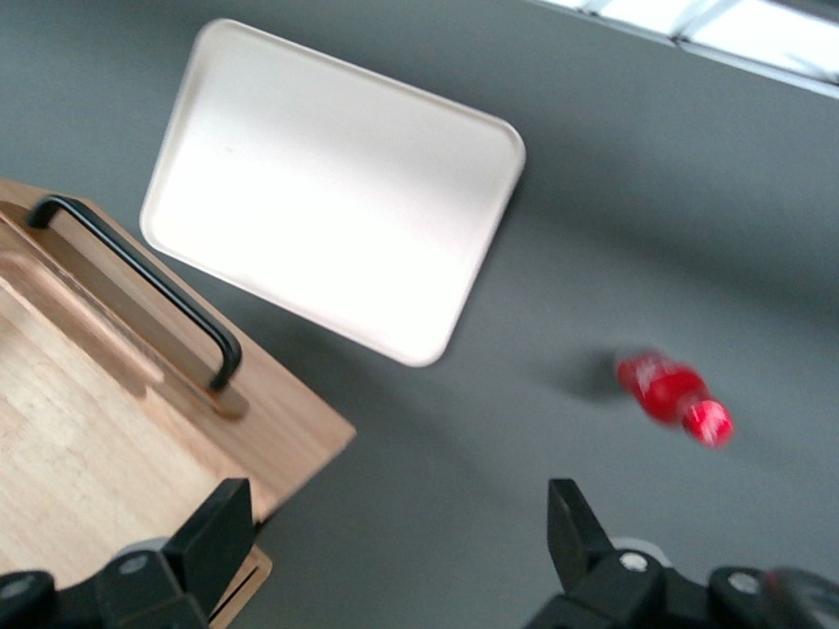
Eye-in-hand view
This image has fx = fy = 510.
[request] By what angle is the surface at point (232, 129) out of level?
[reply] 0 deg
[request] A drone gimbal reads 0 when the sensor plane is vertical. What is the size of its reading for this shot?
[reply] 80 deg
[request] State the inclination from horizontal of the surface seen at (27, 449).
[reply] 1 deg
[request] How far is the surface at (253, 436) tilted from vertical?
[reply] 2 deg
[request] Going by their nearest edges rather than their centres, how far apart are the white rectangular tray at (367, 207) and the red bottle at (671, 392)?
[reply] 16.6 cm
